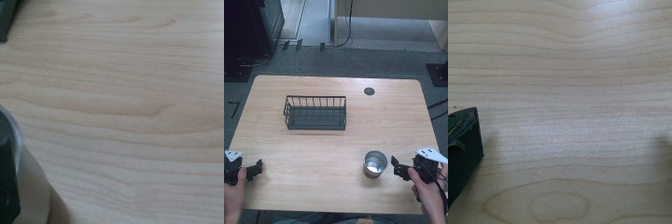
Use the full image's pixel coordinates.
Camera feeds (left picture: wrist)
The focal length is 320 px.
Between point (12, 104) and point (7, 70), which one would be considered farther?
point (7, 70)

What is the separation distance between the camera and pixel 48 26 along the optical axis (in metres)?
0.311

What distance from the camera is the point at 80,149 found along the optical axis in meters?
0.218

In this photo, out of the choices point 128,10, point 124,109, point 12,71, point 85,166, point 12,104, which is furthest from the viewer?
point 128,10

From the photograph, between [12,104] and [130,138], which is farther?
[12,104]

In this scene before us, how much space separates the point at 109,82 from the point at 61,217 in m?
0.110

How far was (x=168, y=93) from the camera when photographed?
0.765 ft

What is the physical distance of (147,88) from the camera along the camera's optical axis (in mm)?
240

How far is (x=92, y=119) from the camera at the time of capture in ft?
0.760

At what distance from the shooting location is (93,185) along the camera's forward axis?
0.654 feet

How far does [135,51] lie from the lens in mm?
268

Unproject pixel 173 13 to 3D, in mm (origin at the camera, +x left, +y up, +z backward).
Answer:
(-57, 90, -289)

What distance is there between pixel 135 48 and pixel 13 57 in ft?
0.358

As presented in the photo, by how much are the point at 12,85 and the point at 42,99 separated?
0.035 metres

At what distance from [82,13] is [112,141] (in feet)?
0.505

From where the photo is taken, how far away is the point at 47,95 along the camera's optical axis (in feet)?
0.838

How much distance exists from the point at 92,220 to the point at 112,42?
6.16 inches

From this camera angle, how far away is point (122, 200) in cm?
18.9

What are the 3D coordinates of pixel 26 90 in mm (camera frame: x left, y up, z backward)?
(67, 17, -263)

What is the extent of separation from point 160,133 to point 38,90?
10.7cm

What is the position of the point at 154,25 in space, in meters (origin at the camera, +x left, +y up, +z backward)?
(-0.039, 0.077, -0.285)

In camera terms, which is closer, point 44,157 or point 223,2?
point 44,157

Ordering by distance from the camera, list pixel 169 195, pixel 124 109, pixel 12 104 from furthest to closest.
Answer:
pixel 12 104 > pixel 124 109 > pixel 169 195
